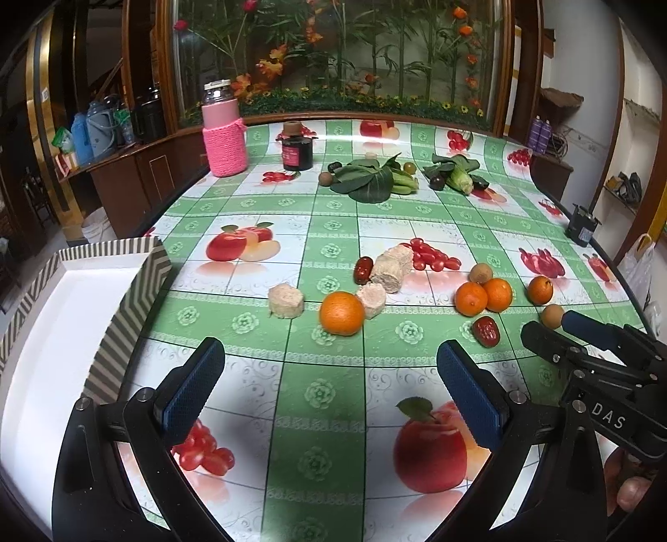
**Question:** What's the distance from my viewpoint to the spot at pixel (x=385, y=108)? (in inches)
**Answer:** about 42.6 in

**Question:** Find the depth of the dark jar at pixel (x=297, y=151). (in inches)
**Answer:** about 16.5 in

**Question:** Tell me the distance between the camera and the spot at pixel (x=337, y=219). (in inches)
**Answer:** about 12.5 in

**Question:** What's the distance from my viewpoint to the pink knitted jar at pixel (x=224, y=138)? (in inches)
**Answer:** about 15.1 in

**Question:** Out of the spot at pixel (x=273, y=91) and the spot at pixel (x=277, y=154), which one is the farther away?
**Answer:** the spot at pixel (x=273, y=91)

